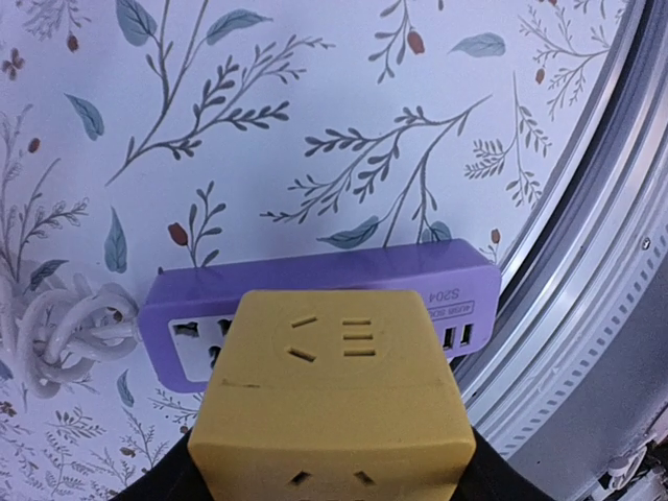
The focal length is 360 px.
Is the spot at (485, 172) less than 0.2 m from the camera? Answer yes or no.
Yes
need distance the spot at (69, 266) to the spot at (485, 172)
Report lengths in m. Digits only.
0.211
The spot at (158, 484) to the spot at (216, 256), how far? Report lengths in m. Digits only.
0.113
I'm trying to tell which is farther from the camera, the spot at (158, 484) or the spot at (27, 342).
spot at (27, 342)
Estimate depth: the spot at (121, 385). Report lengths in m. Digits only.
0.174
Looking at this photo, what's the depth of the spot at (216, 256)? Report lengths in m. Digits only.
0.154
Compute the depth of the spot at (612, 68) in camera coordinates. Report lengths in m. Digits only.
0.147
